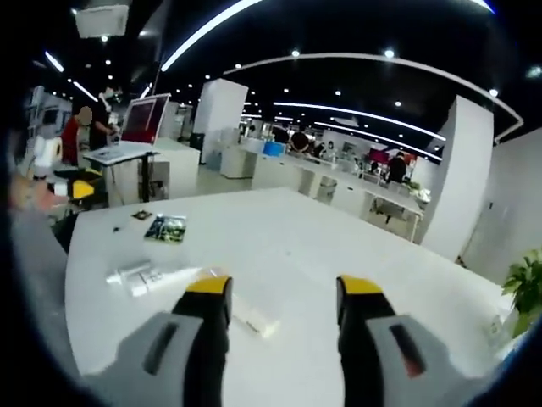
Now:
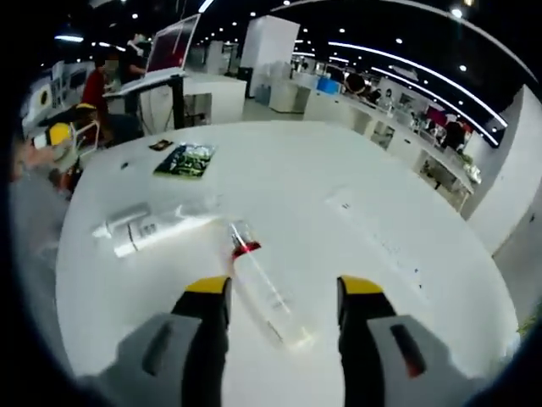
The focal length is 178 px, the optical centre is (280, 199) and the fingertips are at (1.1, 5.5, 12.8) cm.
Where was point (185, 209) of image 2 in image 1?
[177, 265]
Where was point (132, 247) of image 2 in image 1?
[146, 289]
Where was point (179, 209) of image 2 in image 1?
[173, 264]
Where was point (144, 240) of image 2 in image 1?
[155, 284]
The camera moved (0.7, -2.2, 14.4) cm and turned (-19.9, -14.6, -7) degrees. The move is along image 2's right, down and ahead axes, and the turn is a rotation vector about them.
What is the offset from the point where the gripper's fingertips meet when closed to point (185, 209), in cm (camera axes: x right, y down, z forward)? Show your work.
In image 1: (177, 265)
Lens distortion: too large to triangulate
Depth by eye ≈ 23.8 cm
Right of the camera ≈ -14.2 cm
Down from the camera ≈ 1.6 cm
Offset = (right, down, depth) - fingertips = (-14.2, 1.6, 23.8) - (1.1, 5.5, 12.8) = (-15.3, -3.9, 11.0) cm
Would closing now pinch that exact spot? no
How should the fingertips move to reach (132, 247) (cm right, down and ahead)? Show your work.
In image 1: (146, 289)
Lens distortion: too large to triangulate
Depth by eye ≈ 16.3 cm
Right of the camera ≈ -19.1 cm
Down from the camera ≈ 6.2 cm
Offset = (right, down, depth) - fingertips = (-19.1, 6.2, 16.3) - (1.1, 5.5, 12.8) = (-20.2, 0.7, 3.5) cm
Would closing now pinch that exact spot? no
